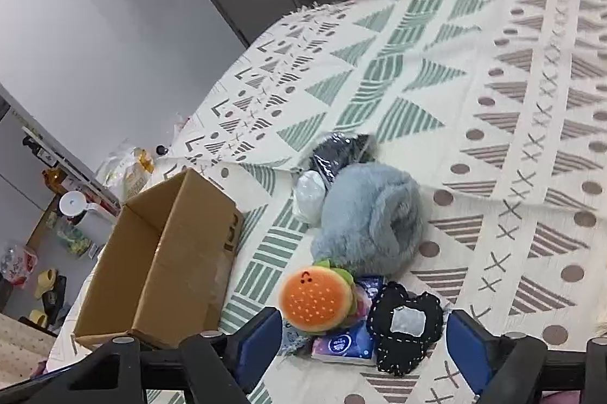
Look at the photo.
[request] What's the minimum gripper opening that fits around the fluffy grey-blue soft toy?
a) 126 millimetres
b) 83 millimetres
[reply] b
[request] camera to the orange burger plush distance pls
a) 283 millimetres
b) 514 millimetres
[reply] a
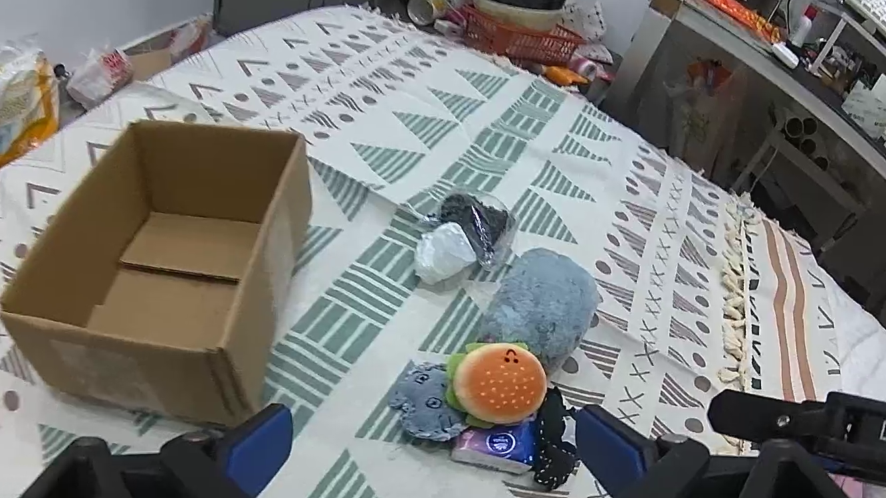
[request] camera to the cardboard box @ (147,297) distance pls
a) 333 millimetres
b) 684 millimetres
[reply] a
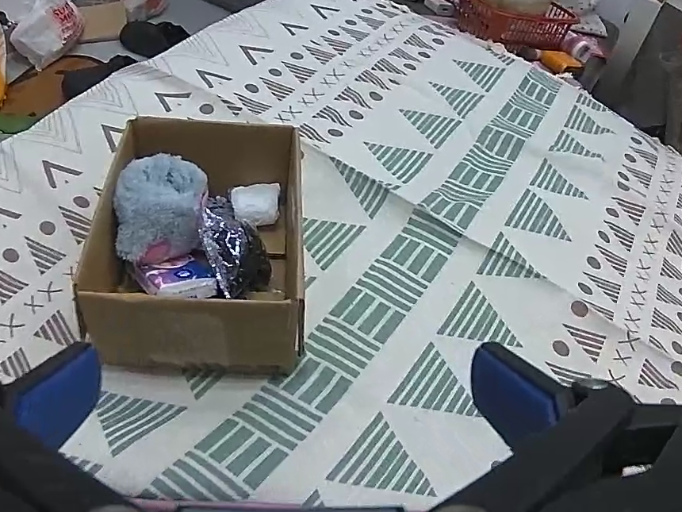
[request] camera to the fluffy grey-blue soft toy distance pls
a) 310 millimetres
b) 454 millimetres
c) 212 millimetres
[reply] b
